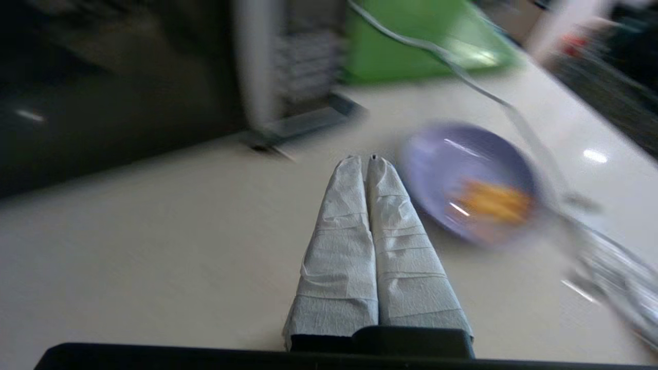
<question>From where this photo was taken, how far away is the surface at (x=625, y=322)? Use inches.</question>
<answer>Estimated at 15.1 inches.</answer>
<question>What's the depth to the microwave at (x=118, y=87)? Use inches.</question>
<answer>That's 11.8 inches.</answer>
<question>How far does the surface at (x=588, y=178) lie from the point of view of this shot? Use inches.</question>
<answer>It's about 19.8 inches away.</answer>
<question>Is the gap between the camera and the surface at (x=21, y=35) smaller than 20 inches?</question>
<answer>Yep.</answer>
<question>Based on this photo, what's the distance between the microwave at (x=118, y=87) and the surface at (x=21, y=35)? Use inches.</question>
<answer>About 2.8 inches.</answer>
<question>how far away is the surface at (x=217, y=142) from the camera in this shot
Use inches.</question>
<answer>The surface at (x=217, y=142) sits about 18.1 inches away.</answer>
<question>Give the depth of the surface at (x=516, y=351) relative to the camera. Use inches.</question>
<answer>Depth: 13.8 inches.</answer>
